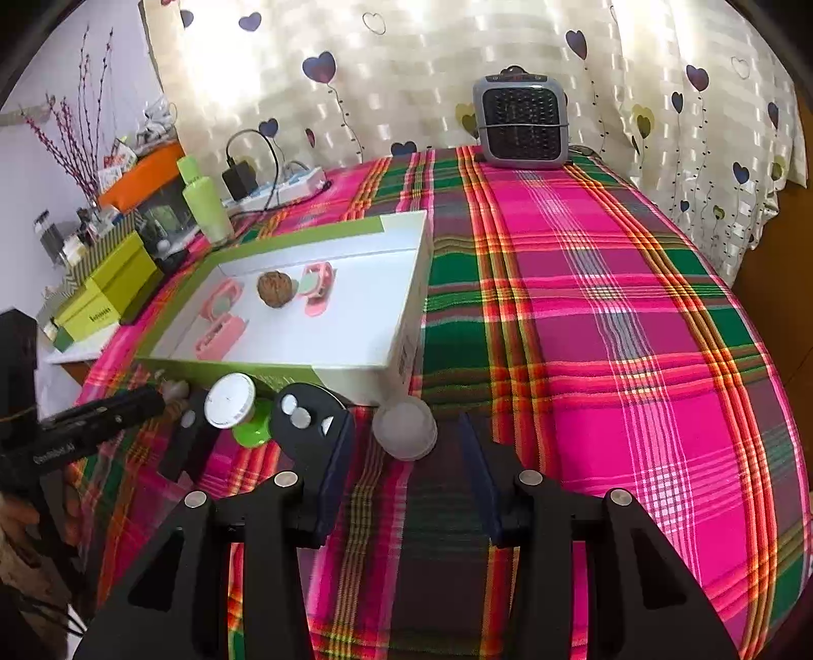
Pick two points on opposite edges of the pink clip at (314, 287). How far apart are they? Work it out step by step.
True span ≈ 4.2 cm
Endpoints: (308, 315), (321, 262)
Apparent span = √((321 − 308)² + (315 − 262)²) = 55 px
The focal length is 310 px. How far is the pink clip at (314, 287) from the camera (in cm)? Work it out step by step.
Distance from the camera = focal length × true span ÷ apparent span = 310 × 4.2 ÷ 55 = 23.7 cm
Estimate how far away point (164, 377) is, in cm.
20.1
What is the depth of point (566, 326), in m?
0.167
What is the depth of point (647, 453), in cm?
10.6
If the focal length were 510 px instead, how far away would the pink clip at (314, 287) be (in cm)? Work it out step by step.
Distance from the camera = focal length × true span ÷ apparent span = 510 × 4.2 ÷ 55 = 38.9 cm
